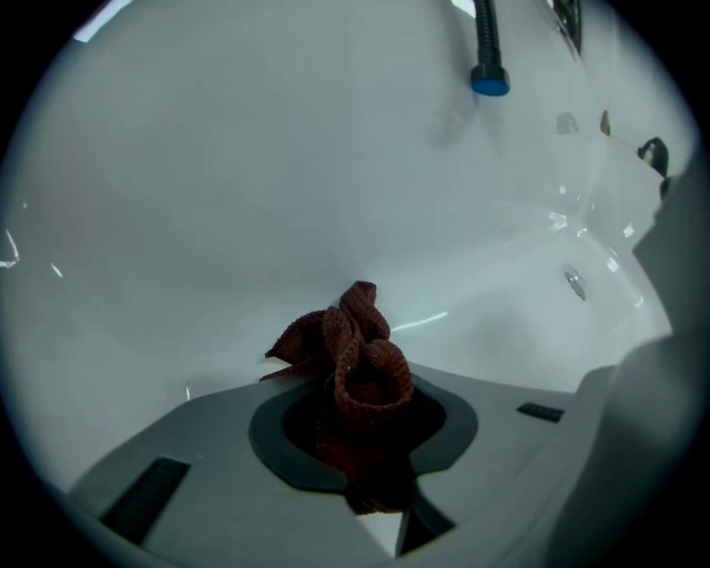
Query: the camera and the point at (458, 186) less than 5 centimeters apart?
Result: no
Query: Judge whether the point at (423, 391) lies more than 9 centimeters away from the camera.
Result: no
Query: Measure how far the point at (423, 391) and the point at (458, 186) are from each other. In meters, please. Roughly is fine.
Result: My estimate is 0.15 meters.
